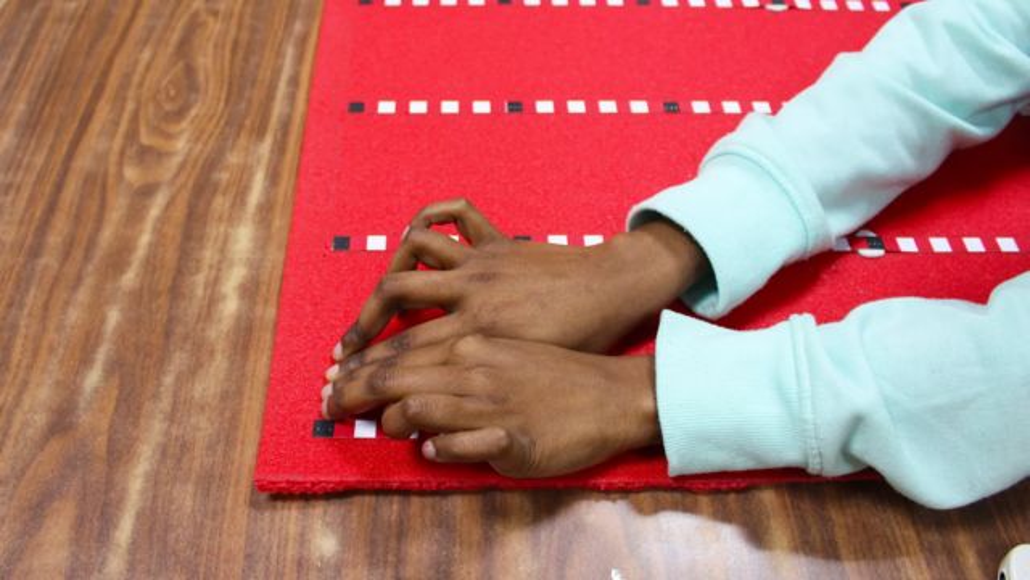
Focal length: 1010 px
**Question:** Could you tell me the width of the ribbed cuff @ [731, 398]?
**Answer:** 0.095 meters

